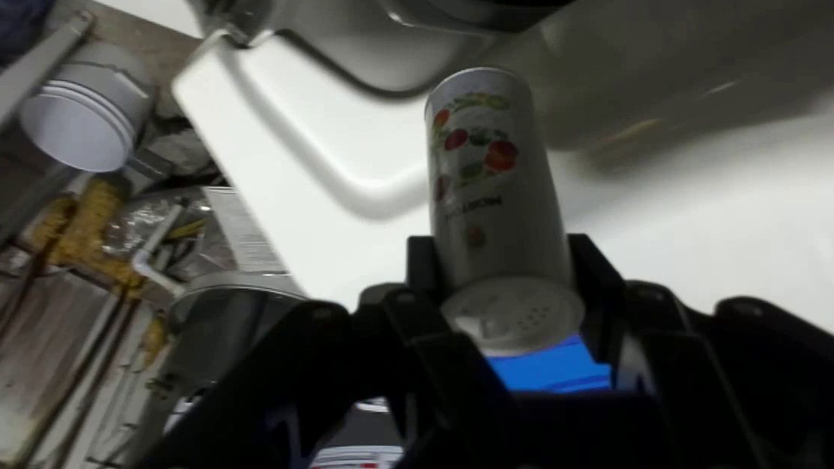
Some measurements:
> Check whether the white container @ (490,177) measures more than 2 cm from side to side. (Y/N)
Y
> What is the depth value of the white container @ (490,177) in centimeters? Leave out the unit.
15.4
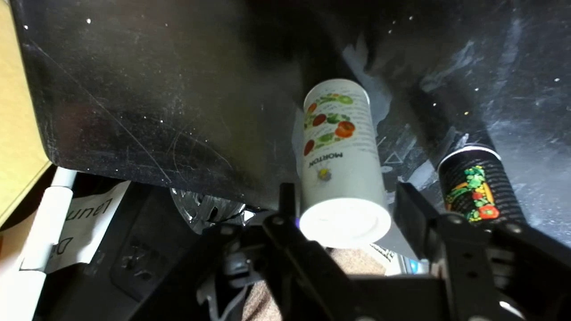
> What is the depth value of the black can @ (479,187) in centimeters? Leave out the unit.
19.7
